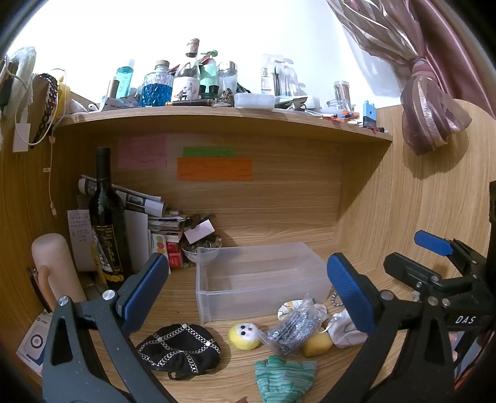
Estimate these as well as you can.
Jaw opening for the orange note seen at <190, 168>? -> 6.1cm
Give the true size of the orange note seen at <190, 168> along its longest axis. -> 20.6cm
What is the distance between the yellow ball seen at <243, 335> and the dark bottle seen at <107, 219>, measured point to point? -> 28.3cm
Which of these two is further from the camera: the orange note seen at <190, 168>, the yellow ball seen at <243, 335>? -> the orange note
Give me the depth of the dark bottle. -> 25.6cm
